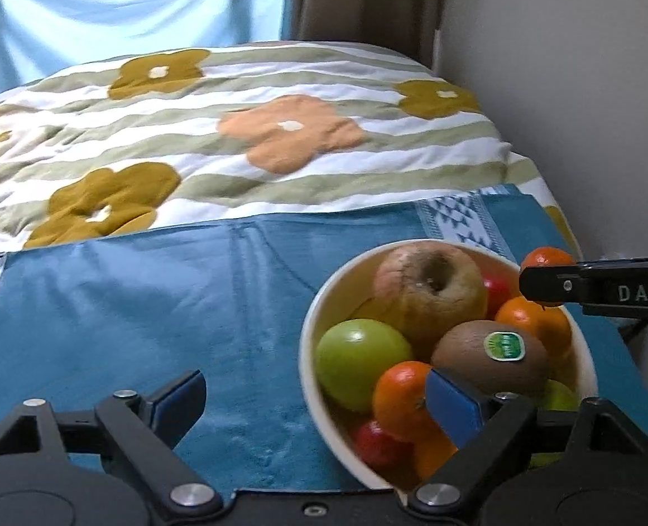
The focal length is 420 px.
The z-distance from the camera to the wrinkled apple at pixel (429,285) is 9.5 inches.
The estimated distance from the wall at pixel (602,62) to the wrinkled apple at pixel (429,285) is 33.3 inches.
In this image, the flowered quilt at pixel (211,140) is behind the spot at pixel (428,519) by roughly 28.0 inches.
